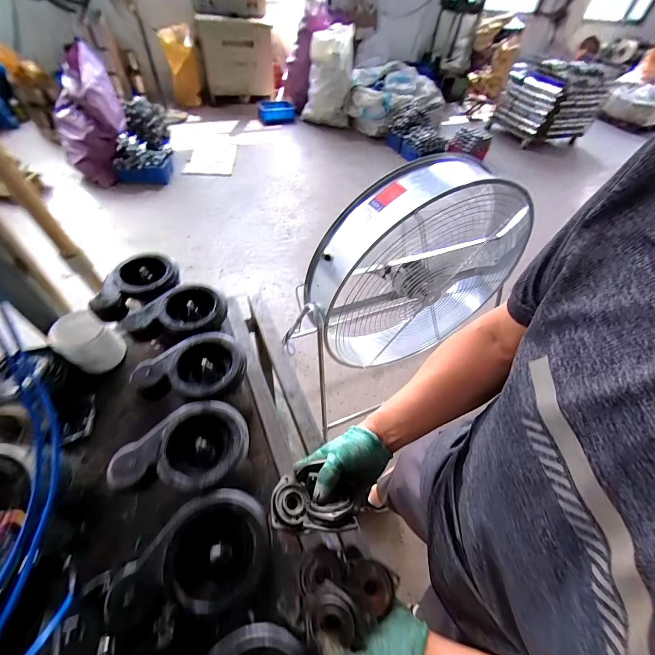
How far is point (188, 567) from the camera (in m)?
0.329
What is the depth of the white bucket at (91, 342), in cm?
63.5
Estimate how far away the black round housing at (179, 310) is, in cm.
56.8
